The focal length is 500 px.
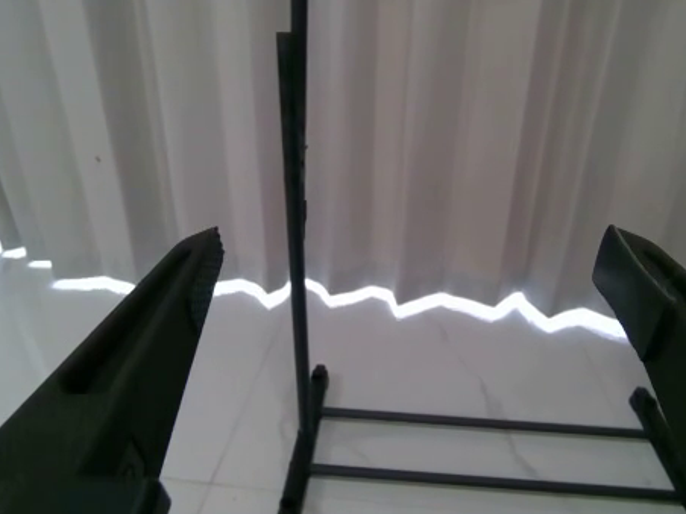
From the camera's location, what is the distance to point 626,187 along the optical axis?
43.73 inches

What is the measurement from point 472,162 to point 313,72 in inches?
16.55

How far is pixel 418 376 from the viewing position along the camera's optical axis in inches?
44.58

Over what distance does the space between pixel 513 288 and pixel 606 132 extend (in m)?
0.44

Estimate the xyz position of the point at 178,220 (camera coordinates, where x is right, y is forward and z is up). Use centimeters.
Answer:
(-42.8, 131.8, 9.5)

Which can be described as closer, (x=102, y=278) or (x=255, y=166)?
(x=255, y=166)

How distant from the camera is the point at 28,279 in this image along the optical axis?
1.40 meters

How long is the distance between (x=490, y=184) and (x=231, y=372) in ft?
2.44

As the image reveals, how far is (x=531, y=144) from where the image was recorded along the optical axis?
1.10 meters

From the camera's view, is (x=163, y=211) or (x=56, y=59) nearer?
(x=56, y=59)

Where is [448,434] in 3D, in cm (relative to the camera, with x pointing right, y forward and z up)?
(21.5, 99.4, -36.1)

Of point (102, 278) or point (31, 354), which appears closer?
point (31, 354)

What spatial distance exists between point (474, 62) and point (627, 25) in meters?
0.31

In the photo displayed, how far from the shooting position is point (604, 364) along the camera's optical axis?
116.2 centimetres

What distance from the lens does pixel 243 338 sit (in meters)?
1.23

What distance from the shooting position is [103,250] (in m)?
1.36

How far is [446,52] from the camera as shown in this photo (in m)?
1.05

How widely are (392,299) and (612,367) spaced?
562mm

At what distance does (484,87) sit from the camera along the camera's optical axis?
1.07 metres

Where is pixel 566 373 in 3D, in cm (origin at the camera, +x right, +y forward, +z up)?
(52.9, 113.8, -27.6)

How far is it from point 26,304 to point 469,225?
3.782 feet
